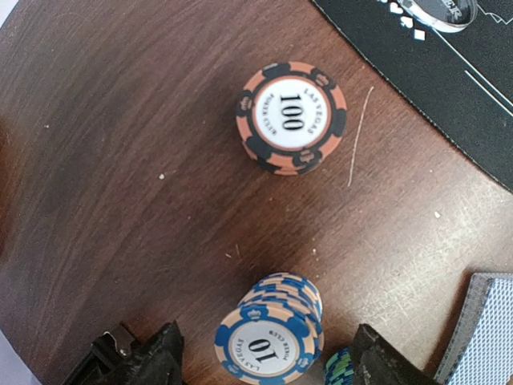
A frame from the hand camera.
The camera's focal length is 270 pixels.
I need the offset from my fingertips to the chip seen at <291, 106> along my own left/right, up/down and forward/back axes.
8 millimetres to the right, 79 millimetres up, 34 millimetres forward
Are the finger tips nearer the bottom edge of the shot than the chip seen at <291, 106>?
yes
